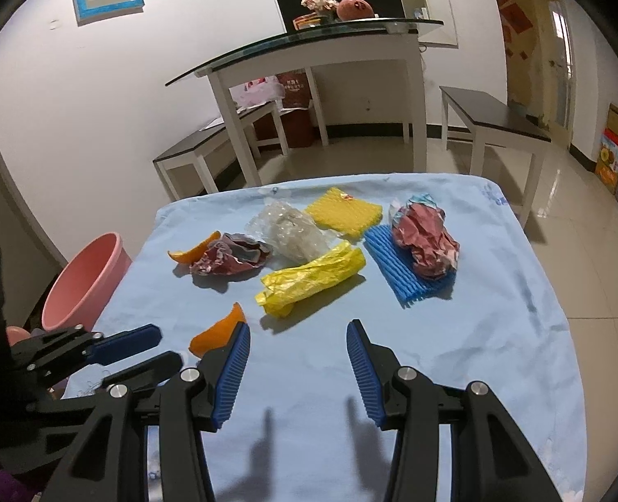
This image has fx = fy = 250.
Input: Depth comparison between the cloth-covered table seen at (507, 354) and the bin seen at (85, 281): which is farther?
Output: the bin
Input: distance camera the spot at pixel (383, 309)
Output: about 19.3 centimetres
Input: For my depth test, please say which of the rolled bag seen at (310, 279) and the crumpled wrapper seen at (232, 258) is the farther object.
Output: the crumpled wrapper
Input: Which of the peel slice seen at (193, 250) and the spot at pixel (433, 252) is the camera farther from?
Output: the peel slice seen at (193, 250)
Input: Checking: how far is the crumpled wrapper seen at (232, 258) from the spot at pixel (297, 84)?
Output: about 169.0 centimetres
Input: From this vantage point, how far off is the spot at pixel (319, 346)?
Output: about 18.2 centimetres
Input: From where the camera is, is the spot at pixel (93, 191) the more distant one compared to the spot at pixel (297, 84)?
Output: no
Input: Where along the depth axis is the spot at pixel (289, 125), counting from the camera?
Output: about 168.1 centimetres
